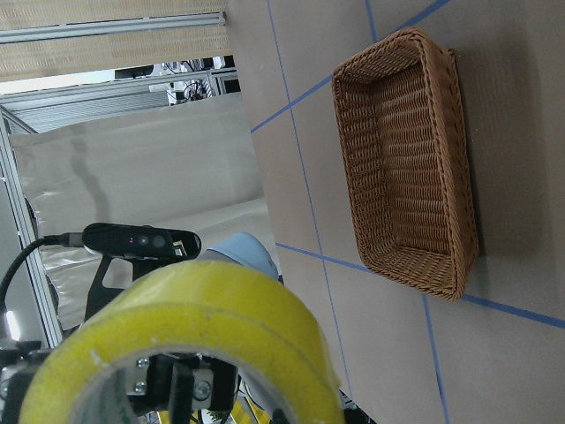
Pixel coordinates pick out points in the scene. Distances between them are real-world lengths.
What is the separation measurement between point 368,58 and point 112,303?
0.537 m

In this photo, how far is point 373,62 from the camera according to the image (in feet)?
1.884

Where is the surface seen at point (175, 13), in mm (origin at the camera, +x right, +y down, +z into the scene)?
(-355, -650, 1343)

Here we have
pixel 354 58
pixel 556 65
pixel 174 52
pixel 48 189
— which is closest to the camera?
pixel 556 65

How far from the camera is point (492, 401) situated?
60.0 cm

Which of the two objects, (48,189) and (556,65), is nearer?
(556,65)

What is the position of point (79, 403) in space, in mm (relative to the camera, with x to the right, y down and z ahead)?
(-53, 50, 106)

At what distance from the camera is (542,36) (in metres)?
0.402

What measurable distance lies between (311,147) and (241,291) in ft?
2.891

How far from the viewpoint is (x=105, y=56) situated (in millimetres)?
1356

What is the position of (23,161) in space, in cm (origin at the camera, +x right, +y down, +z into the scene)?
(-98.6, -18.8, 154.5)

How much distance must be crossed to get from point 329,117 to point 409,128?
26.3 centimetres

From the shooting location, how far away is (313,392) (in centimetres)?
10.0

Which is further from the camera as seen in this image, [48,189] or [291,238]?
[48,189]

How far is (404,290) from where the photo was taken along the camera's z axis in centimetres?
74.1

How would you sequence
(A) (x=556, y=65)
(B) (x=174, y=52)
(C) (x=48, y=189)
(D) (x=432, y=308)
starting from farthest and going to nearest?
(C) (x=48, y=189) → (B) (x=174, y=52) → (D) (x=432, y=308) → (A) (x=556, y=65)

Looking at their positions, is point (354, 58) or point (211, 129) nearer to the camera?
point (354, 58)

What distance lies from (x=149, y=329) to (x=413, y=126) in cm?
57.1

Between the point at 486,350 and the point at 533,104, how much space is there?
0.350 metres

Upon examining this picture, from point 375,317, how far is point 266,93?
2.259ft

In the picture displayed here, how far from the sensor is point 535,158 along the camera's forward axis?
0.441 meters

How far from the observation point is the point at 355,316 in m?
0.970

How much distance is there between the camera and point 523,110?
44.1cm
